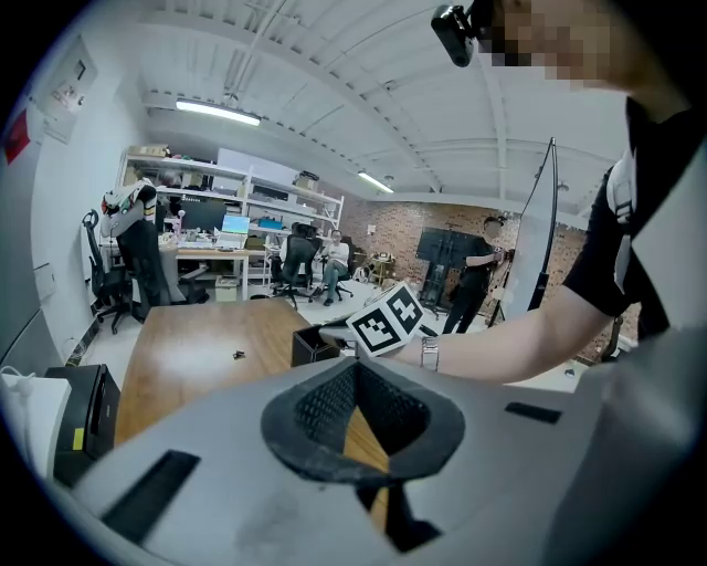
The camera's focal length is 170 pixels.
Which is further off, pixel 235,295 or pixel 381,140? Looks like pixel 381,140.
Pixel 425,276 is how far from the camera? Looks like 3.92 meters.
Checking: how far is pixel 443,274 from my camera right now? It's about 3.29 meters away.
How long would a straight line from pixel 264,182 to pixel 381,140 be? Best guess: 2.21 meters.
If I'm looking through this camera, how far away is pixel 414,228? Estimated at 4.14 meters.
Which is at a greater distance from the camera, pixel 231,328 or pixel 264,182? Pixel 264,182, by depth.
